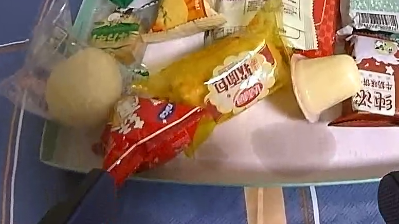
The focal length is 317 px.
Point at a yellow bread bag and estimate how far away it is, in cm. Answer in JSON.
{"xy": [223, 77], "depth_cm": 18.1}
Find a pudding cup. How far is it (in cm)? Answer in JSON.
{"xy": [321, 84], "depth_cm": 19.1}
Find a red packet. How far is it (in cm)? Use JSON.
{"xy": [146, 136], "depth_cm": 16.1}
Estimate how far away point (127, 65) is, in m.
0.231
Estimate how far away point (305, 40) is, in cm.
23.1
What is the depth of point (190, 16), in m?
0.225
